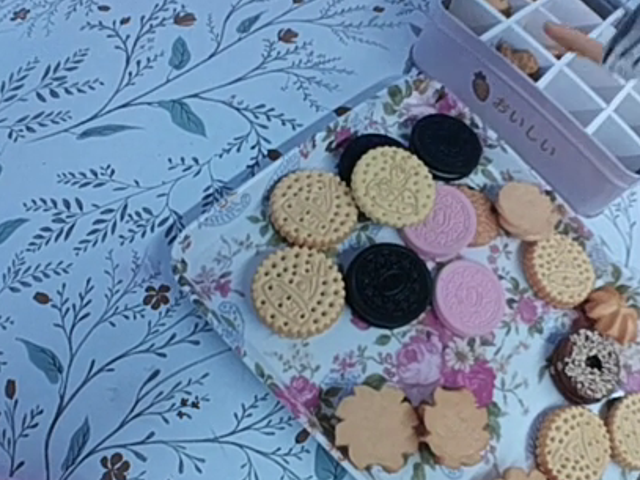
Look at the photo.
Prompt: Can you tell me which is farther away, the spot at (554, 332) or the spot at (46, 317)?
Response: The spot at (554, 332), by depth.

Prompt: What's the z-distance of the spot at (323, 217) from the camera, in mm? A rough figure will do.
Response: Roughly 285mm.

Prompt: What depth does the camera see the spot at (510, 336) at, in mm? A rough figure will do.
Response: It's 287mm away.

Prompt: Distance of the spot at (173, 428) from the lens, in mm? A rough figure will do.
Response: Depth: 243mm.

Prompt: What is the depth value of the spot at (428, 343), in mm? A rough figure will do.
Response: 277mm or so.

